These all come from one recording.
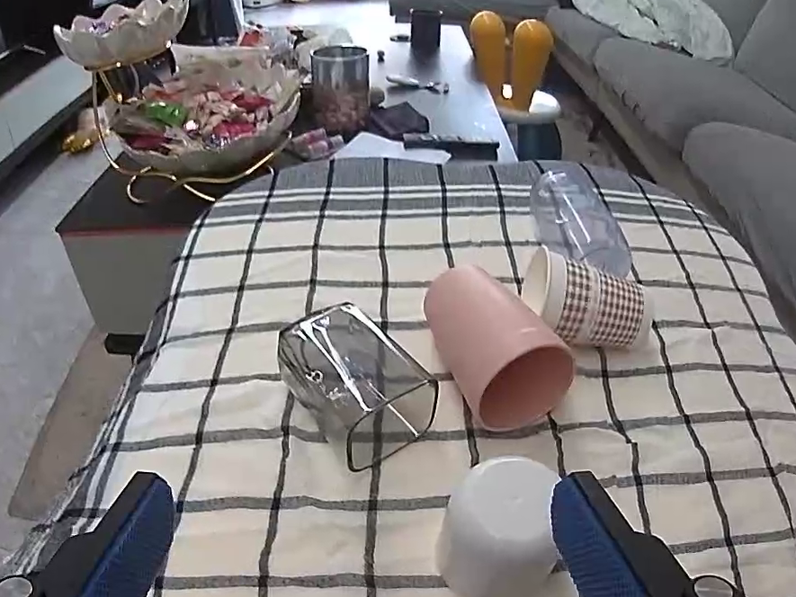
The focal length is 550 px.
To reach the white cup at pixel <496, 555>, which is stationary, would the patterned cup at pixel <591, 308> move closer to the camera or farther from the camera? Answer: Closer.
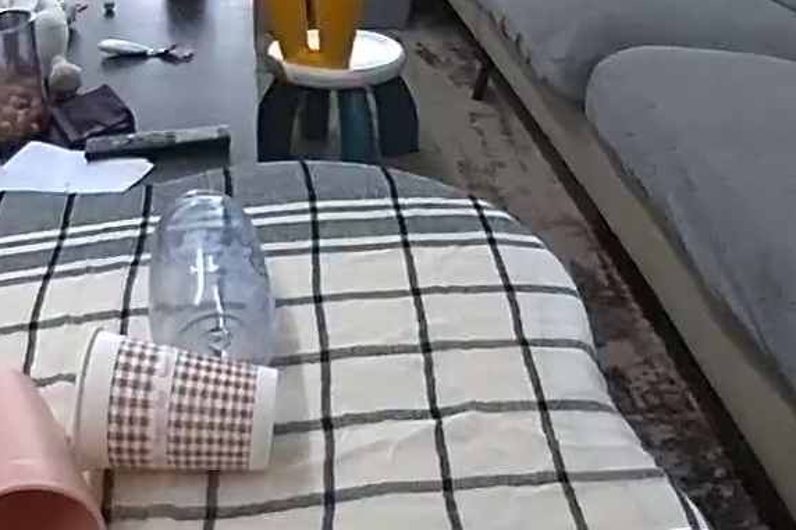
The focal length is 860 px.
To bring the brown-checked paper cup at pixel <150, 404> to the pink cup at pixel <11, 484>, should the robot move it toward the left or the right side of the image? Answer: Left.
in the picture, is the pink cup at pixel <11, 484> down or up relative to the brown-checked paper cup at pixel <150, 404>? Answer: Down.
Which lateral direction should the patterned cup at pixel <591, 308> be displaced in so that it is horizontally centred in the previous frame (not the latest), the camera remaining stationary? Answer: Left.
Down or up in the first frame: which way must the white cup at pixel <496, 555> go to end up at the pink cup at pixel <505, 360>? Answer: Up.
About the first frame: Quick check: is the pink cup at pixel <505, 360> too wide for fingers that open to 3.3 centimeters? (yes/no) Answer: Yes.
